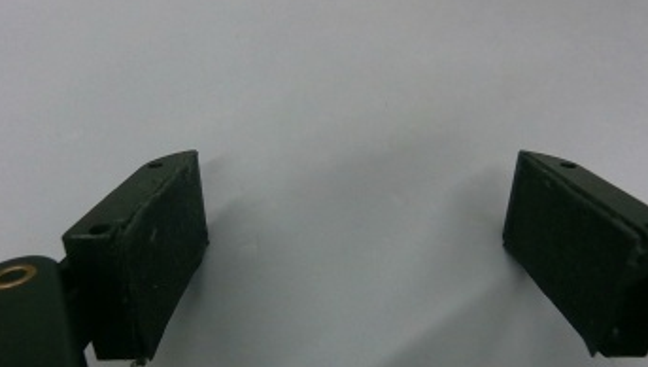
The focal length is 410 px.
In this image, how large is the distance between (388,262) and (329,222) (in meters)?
0.023

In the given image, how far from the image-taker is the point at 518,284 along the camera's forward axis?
0.130m

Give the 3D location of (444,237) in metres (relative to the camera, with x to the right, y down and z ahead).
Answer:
(0.040, 0.018, 0.135)

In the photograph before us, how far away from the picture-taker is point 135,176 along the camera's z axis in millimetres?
91

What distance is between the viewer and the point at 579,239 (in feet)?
0.275

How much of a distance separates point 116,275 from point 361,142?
0.299 ft

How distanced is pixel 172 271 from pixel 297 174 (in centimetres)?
6.0

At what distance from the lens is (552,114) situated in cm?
14.6

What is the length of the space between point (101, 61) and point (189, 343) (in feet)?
0.349

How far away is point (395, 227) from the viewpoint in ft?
0.444

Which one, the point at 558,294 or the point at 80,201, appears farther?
the point at 80,201

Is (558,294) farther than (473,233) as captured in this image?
No

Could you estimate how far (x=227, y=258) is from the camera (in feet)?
0.438

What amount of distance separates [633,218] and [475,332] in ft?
0.220

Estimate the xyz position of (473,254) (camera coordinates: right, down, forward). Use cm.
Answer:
(4.9, 2.3, 13.3)

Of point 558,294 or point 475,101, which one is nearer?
point 558,294

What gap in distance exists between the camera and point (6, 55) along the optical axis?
152 mm

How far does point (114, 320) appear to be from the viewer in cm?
7.4

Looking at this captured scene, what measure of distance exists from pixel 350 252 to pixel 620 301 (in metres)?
0.075

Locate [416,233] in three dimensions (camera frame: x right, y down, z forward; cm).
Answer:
(3.1, 1.7, 13.5)

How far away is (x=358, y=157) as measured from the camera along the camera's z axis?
14.0cm
